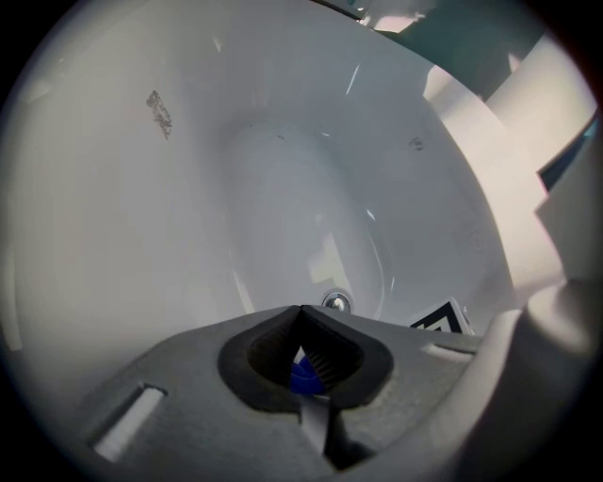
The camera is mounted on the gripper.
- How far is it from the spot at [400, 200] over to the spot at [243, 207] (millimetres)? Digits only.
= 386
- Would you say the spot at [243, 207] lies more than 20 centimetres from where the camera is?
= yes
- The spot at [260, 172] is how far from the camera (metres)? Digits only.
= 0.342
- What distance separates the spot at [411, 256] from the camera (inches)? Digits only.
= 11.8
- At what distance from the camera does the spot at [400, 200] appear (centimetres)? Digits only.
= 31.8
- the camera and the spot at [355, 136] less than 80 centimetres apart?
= yes
